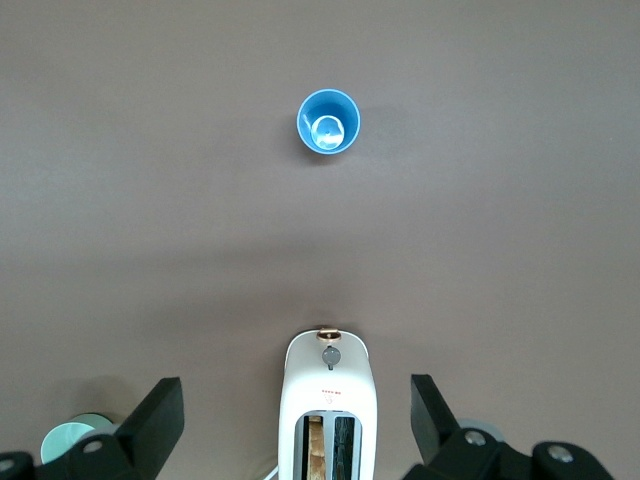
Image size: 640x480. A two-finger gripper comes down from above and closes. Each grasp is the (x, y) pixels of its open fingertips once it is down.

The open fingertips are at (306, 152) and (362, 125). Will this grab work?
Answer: Yes

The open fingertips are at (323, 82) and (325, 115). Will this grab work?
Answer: Yes

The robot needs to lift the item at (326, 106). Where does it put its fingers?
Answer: [[298, 104], [362, 111]]

